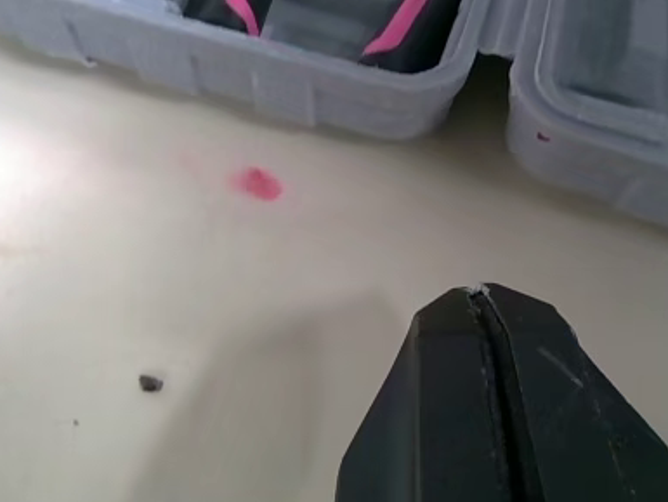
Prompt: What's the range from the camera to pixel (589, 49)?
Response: 15.5 cm

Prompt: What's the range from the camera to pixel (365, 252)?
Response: 12.9 cm

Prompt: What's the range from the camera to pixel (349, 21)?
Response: 15.5 cm

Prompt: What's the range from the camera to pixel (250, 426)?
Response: 11.1 cm

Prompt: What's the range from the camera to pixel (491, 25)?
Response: 13.6 cm

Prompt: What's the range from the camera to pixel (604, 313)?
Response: 12.3 cm

